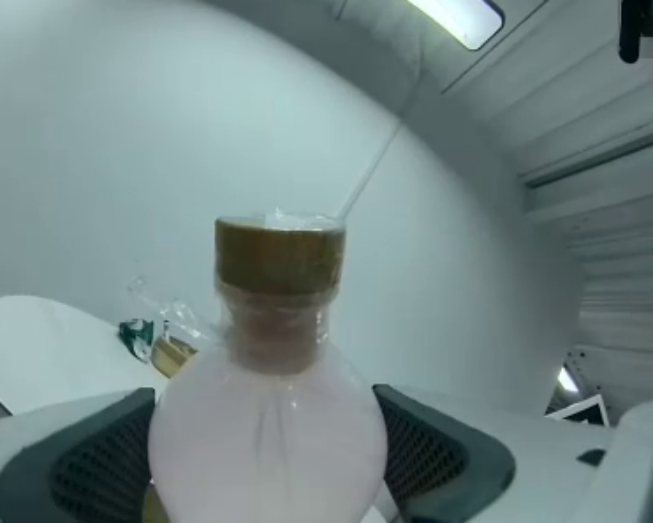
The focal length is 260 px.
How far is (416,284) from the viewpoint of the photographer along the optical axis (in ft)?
3.85

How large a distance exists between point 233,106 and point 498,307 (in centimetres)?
163.1

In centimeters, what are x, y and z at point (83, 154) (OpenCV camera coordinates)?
(-94.0, -44.2, 73.5)

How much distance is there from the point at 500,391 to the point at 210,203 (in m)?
1.76

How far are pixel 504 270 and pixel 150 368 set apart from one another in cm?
169.9

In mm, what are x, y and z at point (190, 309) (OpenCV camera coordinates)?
(-471, 171, 844)

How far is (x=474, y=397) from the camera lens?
4.140 feet

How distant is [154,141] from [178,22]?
74.5 cm

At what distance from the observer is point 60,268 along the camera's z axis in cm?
67.6

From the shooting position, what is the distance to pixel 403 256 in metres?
1.17

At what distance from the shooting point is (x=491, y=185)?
56.59 inches

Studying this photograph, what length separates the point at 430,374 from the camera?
3.826ft

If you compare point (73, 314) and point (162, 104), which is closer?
point (73, 314)

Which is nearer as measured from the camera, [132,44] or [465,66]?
[132,44]

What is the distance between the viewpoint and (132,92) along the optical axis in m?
0.82

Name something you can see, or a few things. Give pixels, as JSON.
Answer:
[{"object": "small round pink bottle", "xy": [268, 455]}]

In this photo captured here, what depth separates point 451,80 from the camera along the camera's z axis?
50.93 inches

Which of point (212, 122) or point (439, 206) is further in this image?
point (439, 206)
